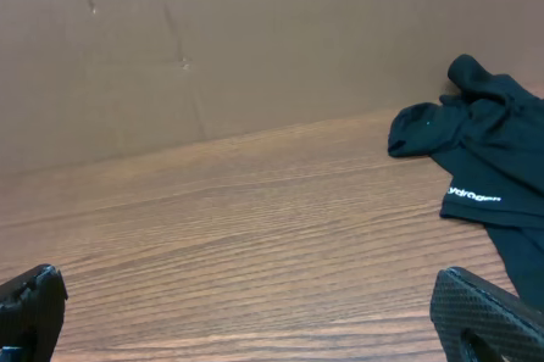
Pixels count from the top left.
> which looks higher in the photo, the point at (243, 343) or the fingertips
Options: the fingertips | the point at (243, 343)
the fingertips
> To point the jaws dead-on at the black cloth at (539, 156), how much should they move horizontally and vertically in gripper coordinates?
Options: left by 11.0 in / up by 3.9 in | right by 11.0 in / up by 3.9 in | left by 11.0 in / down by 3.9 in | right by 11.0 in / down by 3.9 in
right by 11.0 in / down by 3.9 in
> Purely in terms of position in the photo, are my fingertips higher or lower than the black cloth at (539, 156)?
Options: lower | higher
lower
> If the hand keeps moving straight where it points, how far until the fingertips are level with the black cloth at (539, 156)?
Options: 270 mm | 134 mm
270 mm
